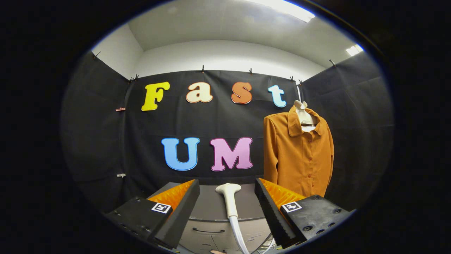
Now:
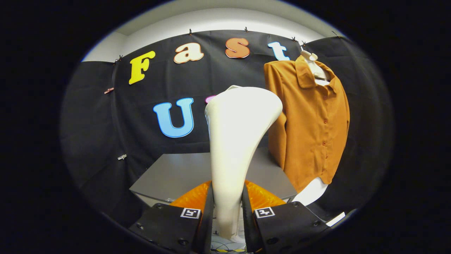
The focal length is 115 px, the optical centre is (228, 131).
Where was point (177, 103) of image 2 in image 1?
[185, 140]
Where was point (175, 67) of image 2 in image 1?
[186, 105]
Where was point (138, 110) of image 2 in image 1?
[146, 137]
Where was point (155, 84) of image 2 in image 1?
[166, 117]
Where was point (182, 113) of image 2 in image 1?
[188, 150]
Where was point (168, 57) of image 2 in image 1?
[181, 93]
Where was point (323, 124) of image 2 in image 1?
[308, 162]
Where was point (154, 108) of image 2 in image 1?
[162, 141]
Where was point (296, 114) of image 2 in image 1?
[285, 157]
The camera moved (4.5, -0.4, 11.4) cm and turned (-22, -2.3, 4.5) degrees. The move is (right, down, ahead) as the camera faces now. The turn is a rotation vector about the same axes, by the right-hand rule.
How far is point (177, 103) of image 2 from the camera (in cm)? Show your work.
Match in image 1: (185, 140)
Lens distortion: too large to triangulate
Estimated depth ≈ 74.9 cm
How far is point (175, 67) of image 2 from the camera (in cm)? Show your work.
Match in image 1: (186, 105)
Lens distortion: too large to triangulate
Estimated depth ≈ 65.8 cm
